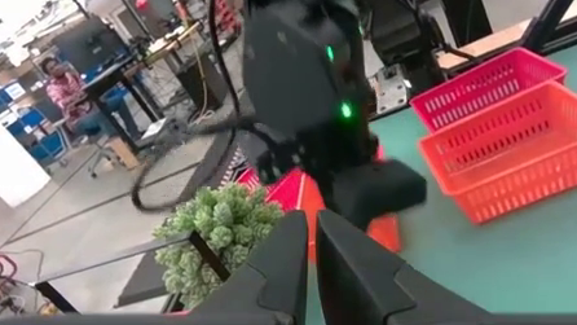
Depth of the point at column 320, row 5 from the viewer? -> around 28.7 cm
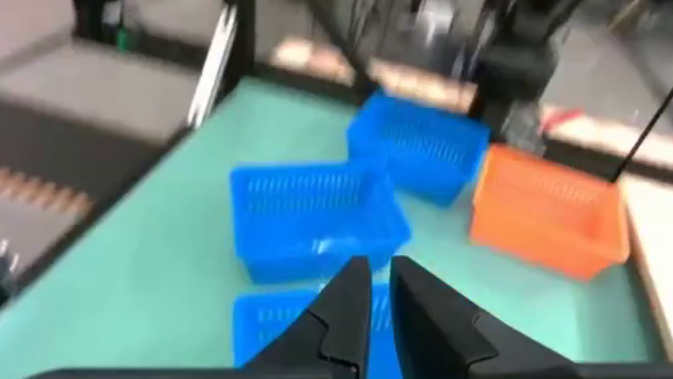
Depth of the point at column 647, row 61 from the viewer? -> around 341.2 cm
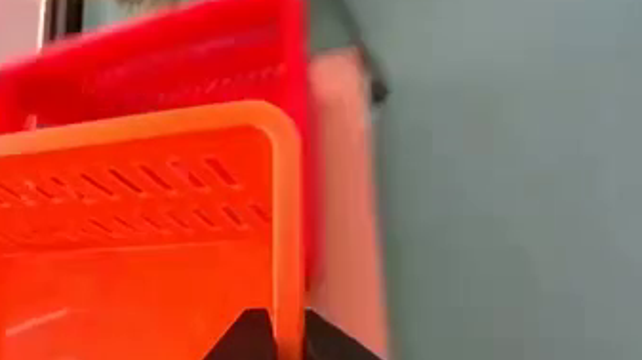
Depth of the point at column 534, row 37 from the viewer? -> around 31.3 cm
